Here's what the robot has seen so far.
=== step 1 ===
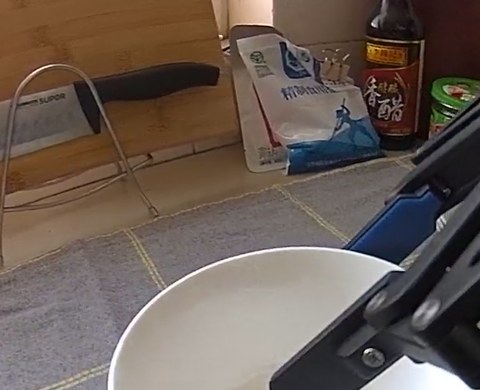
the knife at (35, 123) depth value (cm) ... 44.6
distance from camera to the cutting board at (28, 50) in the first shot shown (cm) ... 45.0
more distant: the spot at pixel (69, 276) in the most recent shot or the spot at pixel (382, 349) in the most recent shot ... spot at pixel (69, 276) in the most recent shot
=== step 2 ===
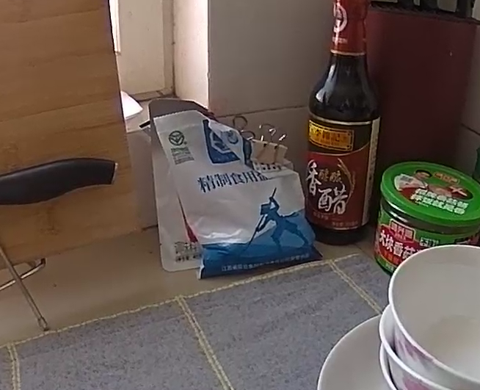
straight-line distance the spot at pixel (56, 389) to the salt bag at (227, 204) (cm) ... 21.8
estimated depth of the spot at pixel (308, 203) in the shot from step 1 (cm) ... 50.0
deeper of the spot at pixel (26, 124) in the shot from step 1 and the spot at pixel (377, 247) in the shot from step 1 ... spot at pixel (26, 124) in the shot from step 1
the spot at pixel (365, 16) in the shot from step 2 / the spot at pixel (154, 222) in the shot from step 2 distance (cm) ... 29.5
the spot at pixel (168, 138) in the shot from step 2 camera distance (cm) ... 50.5
